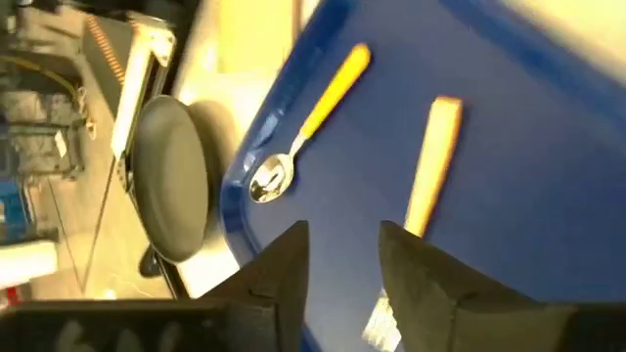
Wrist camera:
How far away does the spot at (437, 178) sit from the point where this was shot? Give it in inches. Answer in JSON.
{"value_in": 8}
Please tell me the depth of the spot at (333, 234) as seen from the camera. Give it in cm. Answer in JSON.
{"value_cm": 27}
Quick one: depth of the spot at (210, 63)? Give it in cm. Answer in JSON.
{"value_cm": 34}
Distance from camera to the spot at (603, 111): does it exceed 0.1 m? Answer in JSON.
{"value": true}
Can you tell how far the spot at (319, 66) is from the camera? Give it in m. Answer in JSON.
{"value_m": 0.26}
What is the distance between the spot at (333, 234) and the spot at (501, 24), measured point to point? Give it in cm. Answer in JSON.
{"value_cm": 19}
